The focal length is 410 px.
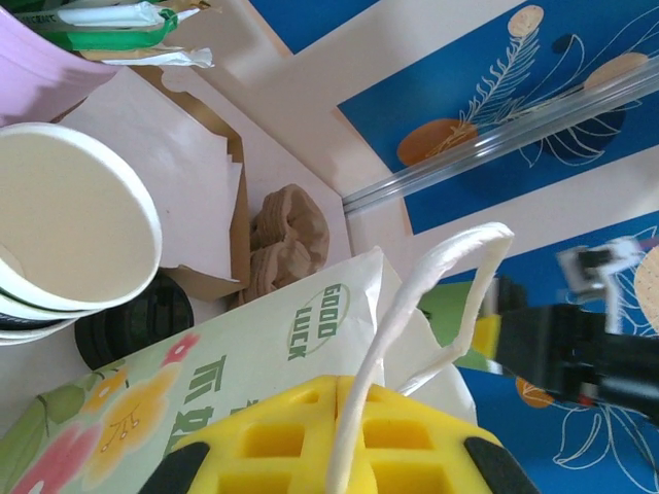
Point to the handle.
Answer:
(395, 315)

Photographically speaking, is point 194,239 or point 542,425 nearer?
point 194,239

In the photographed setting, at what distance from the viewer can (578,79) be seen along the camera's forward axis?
0.717 m

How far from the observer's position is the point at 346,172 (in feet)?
2.836

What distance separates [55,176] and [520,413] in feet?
2.361

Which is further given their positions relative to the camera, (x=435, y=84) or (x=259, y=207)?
(x=435, y=84)

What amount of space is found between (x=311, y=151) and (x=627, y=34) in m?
0.556

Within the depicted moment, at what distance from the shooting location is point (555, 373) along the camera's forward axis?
0.284m

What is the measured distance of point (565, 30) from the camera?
0.620 metres

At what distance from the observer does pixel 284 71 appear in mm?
615

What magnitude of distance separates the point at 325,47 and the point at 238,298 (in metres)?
0.389

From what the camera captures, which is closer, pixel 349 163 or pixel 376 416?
pixel 376 416

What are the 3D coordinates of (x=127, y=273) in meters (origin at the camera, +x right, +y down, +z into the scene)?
(-0.099, 0.013, 0.196)

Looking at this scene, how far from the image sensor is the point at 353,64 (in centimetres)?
62.1

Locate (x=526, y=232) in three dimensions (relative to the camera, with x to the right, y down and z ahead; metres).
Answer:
(0.367, -0.027, 0.754)

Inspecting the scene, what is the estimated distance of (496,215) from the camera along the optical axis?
791 millimetres

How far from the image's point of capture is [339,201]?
90.8cm

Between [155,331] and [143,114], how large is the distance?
0.748 feet
